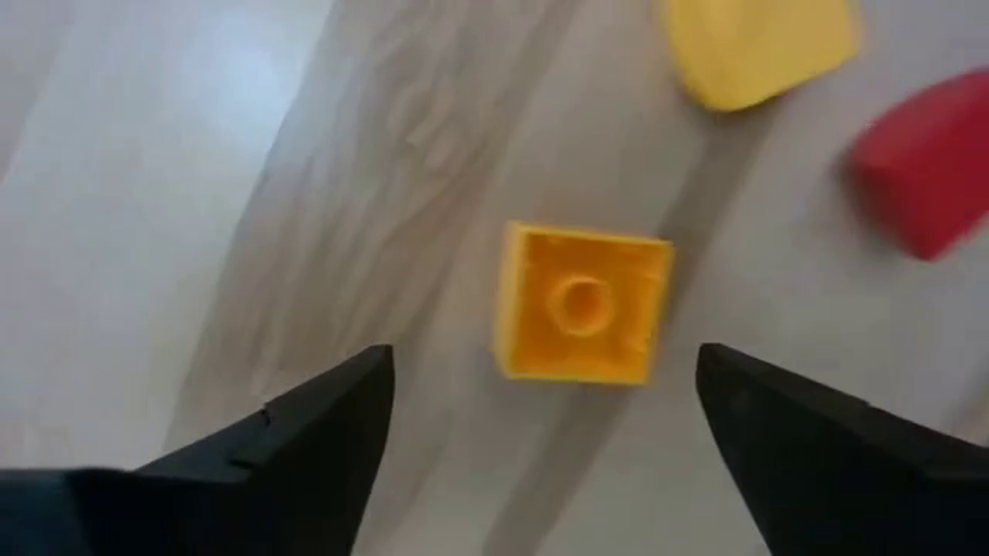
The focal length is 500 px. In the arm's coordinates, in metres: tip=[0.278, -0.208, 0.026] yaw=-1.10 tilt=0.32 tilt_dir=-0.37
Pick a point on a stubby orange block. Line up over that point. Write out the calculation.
Stubby orange block: at (584, 278)
Where the gripper would land: (545, 370)
Gap right in the image ≈ 0.008 m
Gap up in the image ≈ 0.020 m
Image right, in the arm's axes = (cos(yaw), sin(yaw)) = (cos(-1.10), sin(-1.10)) = (0.454, -0.891)
Image up, in the arm's axes = (-sin(yaw), cos(yaw)) = (0.891, 0.454)
Move = gap right × image right + gap up × image up = 0.008 × (0.454, -0.891) + 0.020 × (0.891, 0.454) = (0.021, 0.002) m
Goal = tip + move = (0.278, -0.208) + (0.021, 0.002) = (0.299, -0.206) m
Length of the move = √(0.021² + 0.002²) = 0.021 m
Lined up before the move (within 0.02 m)? 0.021 ≥ 0.02, so no
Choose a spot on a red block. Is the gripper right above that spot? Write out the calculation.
Red block: at (921, 149)
Where the gripper would land: (545, 370)
Gap right in the image ≈ 0.089 m
Gap up in the image ≈ 0.048 m
Image right, in the arm's axes = (cos(yaw), sin(yaw)) = (cos(-1.10), sin(-1.10)) = (0.454, -0.891)
Image up, in the arm's axes = (-sin(yaw), cos(yaw)) = (0.891, 0.454)
Move = gap right × image right + gap up × image up = 0.089 × (0.454, -0.891) + 0.048 × (0.891, 0.454) = (0.083, -0.058) m
Goal = tip + move = (0.278, -0.208) + (0.083, -0.058) = (0.361, -0.266) m
Length of the move = √(0.083² + (-0.058)²) = 0.101 m
Lined up (within 0.02 m)? 0.101 ≥ 0.02, so no
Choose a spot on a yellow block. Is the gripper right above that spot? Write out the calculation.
Yellow block: at (753, 45)
Where the gripper would land: (545, 370)
Gap right in the image ≈ 0.041 m
Gap up in the image ≈ 0.068 m
Image right, in the arm's axes = (cos(yaw), sin(yaw)) = (cos(-1.10), sin(-1.10)) = (0.454, -0.891)
Image up, in the arm's axes = (-sin(yaw), cos(yaw)) = (0.891, 0.454)
Move = gap right × image right + gap up × image up = 0.041 × (0.454, -0.891) + 0.068 × (0.891, 0.454) = (0.079, -0.006) m
Goal = tip + move = (0.278, -0.208) + (0.079, -0.006) = (0.357, -0.214) m
Length of the move = √(0.079² + (-0.006)²) = 0.079 m
Lined up (within 0.02 m)? 0.079 ≥ 0.02, so no
